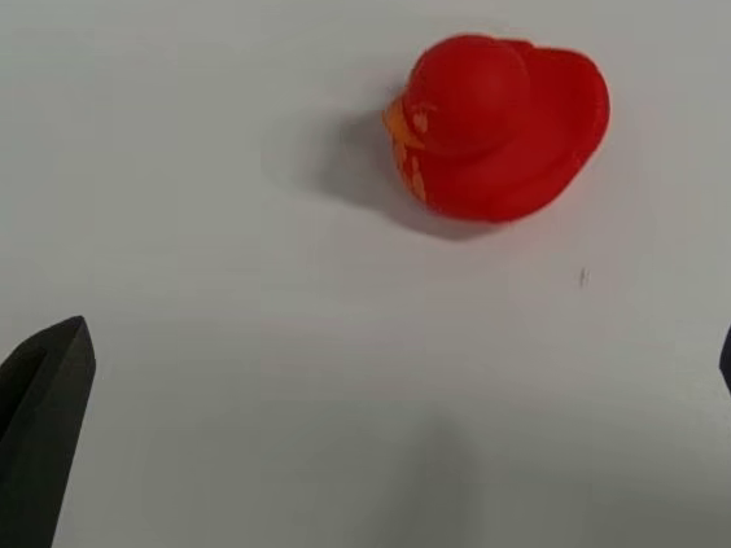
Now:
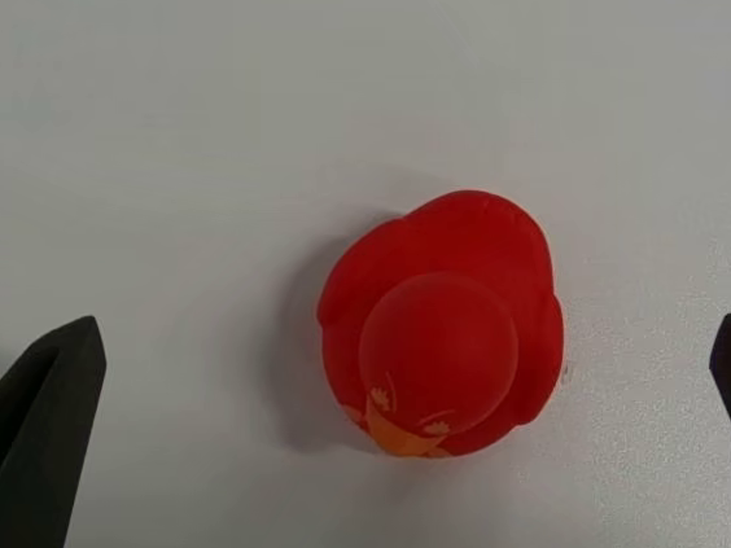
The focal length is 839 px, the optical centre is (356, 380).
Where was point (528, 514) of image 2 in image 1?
[566, 400]
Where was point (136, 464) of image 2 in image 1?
[233, 392]
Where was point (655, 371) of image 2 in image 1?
[663, 271]
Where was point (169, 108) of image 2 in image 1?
[233, 108]
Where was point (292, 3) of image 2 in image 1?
[324, 14]
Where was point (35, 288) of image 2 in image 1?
[139, 261]
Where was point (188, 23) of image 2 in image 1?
[242, 41]
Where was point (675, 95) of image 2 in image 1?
[653, 45]
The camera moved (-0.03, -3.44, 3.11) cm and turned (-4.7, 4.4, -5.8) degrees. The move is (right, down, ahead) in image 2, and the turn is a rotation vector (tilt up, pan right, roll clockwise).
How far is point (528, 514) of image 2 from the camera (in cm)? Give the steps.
In image 1: (566, 400)
Lens distortion: small
Without the rotation = (566, 400) rotated by (4.7, -4.4, 5.8) degrees = (499, 349)
Parallax in y = 349 − 514 = -165 px
Pixels from centre = 349 − 380 = -31 px
Depth = (focal length × move down − pixels from centre × move ahead) / parallax = (839 × (-3.44) − (-31) × 3.11) / (-165) = (-2886.16 − (-96.41)) / (-165) = -2789.75 / (-165) = 16.9 cm
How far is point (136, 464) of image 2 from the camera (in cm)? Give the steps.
In image 1: (233, 392)
Lens distortion: small
Without the rotation = (233, 392) rotated by (4.7, -4.4, 5.8) degrees = (169, 307)
Parallax in y = 307 − 464 = -157 px
Pixels from centre = 307 − 380 = -73 px
Depth = (focal length × move down − pixels from centre × move ahead) / parallax = (839 × (-3.44) − (-73) × 3.11) / (-157) = (-2886.16 − (-227.03)) / (-157) = -2659.13 / (-157) = 16.9 cm
